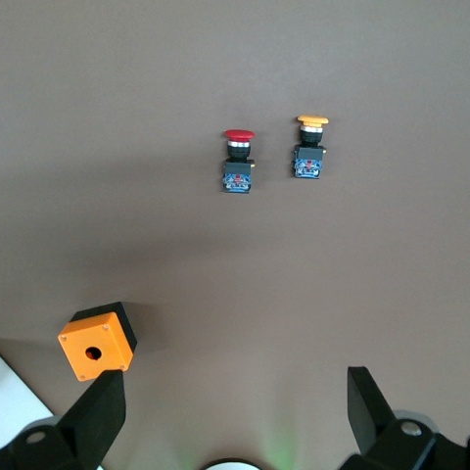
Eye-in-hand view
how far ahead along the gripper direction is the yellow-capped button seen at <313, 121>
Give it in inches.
Roughly 12.8 inches.

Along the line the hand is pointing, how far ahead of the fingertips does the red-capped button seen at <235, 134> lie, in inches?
12.8 inches more.

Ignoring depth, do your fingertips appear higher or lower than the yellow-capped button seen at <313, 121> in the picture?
In the picture, the fingertips appear lower than the yellow-capped button seen at <313, 121>.

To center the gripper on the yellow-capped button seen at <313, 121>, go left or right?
Should be right.

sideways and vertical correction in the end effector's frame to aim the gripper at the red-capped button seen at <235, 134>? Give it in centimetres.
To line the gripper up with the red-capped button seen at <235, 134> in its own frame, it should move 1.7 centimetres to the left and 14.9 centimetres up.

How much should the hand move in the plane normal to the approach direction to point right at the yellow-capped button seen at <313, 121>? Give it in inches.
The sideways and vertical offset from the gripper's axis to the yellow-capped button seen at <313, 121> is 3.1 inches to the right and 6.5 inches up.

